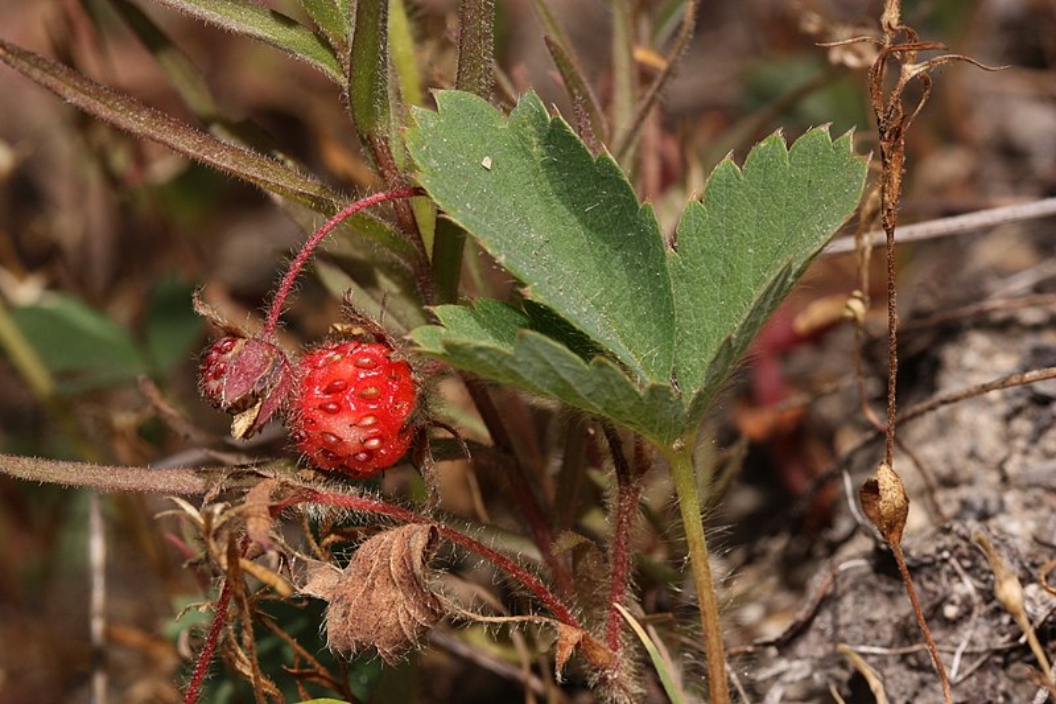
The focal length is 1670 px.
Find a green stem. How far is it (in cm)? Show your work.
Location: (698, 565)
Edge pixels: (680, 441), (725, 703)
Size in pixels = sqrt((725 - 680)^2 + (703 - 441)^2) = 266 px
Physical size: about 2.3 cm
Distance from the camera = focal length * physical size / size in pixels = 1670 * 2.3 / 266 = 14.4 cm
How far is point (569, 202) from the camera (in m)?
0.147
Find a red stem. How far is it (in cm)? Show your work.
Location: (446, 534)
Edge pixels: (309, 489), (581, 626)
Size in pixels = sqrt((581 - 309)^2 + (626 - 489)^2) = 305 px
Physical size: about 2.7 cm
Distance from the camera = focal length * physical size / size in pixels = 1670 * 2.7 / 305 = 14.8 cm
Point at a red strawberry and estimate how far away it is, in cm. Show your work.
Location: (353, 407)
Edge pixels: (351, 476), (357, 341)
Size in pixels = sqrt((357 - 351)^2 + (476 - 341)^2) = 135 px
Physical size: about 1.2 cm
Distance from the camera = focal length * physical size / size in pixels = 1670 * 1.2 / 135 = 14.8 cm
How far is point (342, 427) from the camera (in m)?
0.146
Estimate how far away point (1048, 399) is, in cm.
18.5
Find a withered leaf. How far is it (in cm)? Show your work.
Location: (384, 595)
Edge pixels: (354, 651), (423, 526)
Size in pixels = sqrt((423 - 354)^2 + (651 - 526)^2) = 143 px
Physical size: about 1.2 cm
Distance from the camera = focal length * physical size / size in pixels = 1670 * 1.2 / 143 = 14.0 cm
